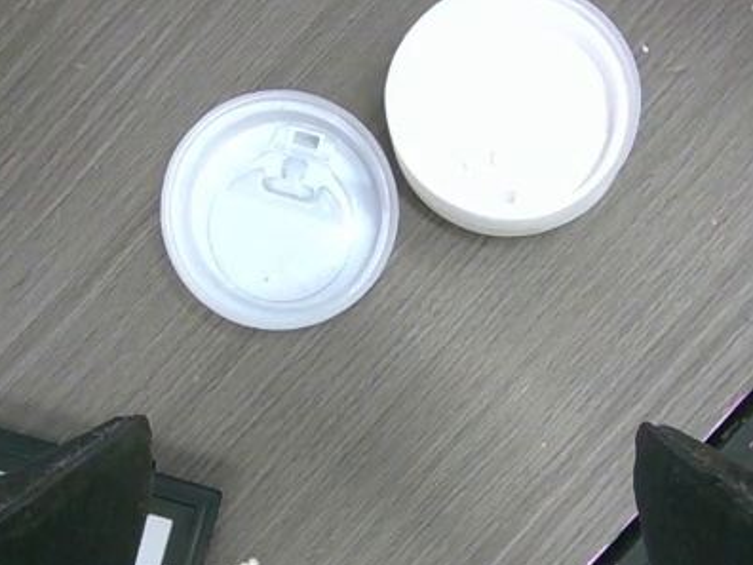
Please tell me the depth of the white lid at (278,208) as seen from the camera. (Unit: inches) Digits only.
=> 13.0
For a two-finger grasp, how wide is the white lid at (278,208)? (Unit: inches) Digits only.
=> 3.6
